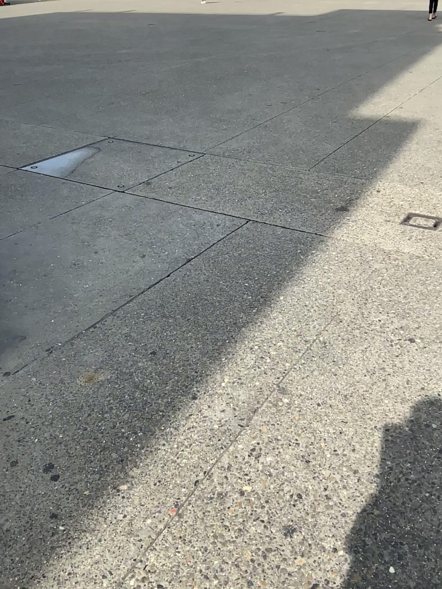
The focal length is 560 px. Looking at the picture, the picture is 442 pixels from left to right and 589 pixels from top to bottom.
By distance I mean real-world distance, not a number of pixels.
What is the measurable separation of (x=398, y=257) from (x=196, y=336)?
4.70ft

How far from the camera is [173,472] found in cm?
192

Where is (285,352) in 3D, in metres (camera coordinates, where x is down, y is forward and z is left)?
(0.26, 2.50, -0.29)

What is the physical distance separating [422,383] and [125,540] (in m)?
1.32

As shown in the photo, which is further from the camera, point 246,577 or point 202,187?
point 202,187

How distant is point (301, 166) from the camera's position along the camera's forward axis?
492cm

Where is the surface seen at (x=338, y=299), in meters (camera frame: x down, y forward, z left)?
(0.03, 2.89, -0.61)

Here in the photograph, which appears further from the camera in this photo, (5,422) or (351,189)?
(351,189)

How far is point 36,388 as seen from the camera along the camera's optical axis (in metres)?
2.32

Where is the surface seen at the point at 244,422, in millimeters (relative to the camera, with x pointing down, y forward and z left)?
(487, 2120, -87)

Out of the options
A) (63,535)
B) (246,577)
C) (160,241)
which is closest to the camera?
(246,577)

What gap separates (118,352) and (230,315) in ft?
1.95

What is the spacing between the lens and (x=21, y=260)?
338cm

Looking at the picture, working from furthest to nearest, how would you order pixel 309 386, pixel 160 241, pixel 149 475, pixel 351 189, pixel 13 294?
pixel 351 189 → pixel 160 241 → pixel 13 294 → pixel 309 386 → pixel 149 475

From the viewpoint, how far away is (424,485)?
1834 millimetres

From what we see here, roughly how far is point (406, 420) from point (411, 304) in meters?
0.89

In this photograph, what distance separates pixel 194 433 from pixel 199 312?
33.3 inches

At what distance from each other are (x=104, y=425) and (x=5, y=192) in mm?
2918

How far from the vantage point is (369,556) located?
1628mm

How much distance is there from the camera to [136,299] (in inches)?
116

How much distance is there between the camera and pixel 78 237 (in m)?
3.65

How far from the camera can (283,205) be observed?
162 inches

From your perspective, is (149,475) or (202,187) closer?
(149,475)
